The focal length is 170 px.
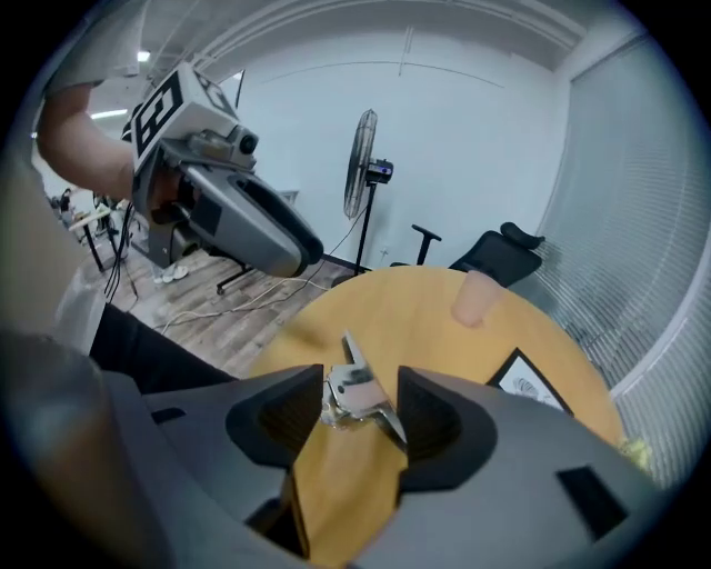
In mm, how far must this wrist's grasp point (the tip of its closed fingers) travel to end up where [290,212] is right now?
139

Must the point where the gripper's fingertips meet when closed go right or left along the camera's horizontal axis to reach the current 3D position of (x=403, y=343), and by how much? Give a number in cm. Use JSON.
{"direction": "right", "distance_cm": 7.7}

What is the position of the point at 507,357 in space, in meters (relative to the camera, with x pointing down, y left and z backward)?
(0.142, -0.293, -0.253)

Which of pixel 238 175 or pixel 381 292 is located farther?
pixel 381 292

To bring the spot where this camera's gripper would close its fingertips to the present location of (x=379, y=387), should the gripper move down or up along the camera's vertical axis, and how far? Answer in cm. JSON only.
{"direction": "down", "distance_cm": 6.2}

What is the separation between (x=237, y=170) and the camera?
0.358ft

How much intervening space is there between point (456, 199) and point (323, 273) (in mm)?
1392

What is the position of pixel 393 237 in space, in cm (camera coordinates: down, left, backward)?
(-46.0, -32.4, -153.6)

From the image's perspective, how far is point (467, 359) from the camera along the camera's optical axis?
242 mm

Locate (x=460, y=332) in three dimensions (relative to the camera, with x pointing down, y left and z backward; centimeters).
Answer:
(9.3, -19.8, -29.5)

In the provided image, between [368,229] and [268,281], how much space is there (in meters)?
1.08

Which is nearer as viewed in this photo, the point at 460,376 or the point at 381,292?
the point at 460,376

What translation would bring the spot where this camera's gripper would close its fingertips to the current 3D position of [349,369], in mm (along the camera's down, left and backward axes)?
(41, 4, -69)

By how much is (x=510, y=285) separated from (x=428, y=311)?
87.1 centimetres

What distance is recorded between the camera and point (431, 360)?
233 millimetres

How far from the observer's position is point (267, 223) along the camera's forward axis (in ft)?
0.29

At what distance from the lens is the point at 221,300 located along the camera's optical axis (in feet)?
3.68

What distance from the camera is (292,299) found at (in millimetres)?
1314

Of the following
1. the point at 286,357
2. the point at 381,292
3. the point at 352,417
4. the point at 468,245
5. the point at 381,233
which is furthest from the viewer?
the point at 381,233

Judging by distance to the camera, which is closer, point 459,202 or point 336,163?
point 459,202

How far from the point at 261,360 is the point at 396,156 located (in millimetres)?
1578

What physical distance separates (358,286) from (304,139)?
183.8 cm

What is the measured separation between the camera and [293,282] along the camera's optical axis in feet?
4.91

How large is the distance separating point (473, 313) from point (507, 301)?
12.35 inches

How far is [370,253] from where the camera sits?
172.6 cm

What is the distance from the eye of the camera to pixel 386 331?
267mm

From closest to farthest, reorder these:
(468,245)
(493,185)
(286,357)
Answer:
(286,357), (493,185), (468,245)
